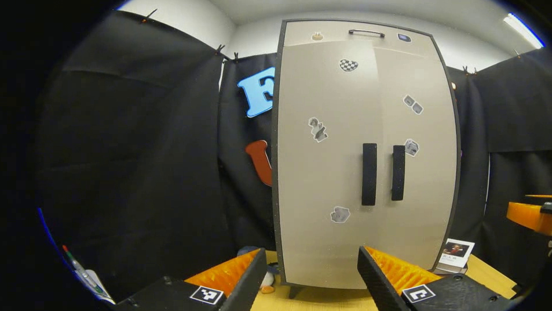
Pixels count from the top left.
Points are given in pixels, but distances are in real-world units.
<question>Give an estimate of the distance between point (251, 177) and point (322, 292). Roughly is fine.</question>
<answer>About 77 centimetres, straight-line.</answer>
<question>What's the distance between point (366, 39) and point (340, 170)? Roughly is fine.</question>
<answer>Estimated: 42 centimetres.</answer>
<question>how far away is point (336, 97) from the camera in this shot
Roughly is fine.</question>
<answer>Looks like 40 centimetres.</answer>
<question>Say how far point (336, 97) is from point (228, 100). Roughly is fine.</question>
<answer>Approximately 78 centimetres.</answer>
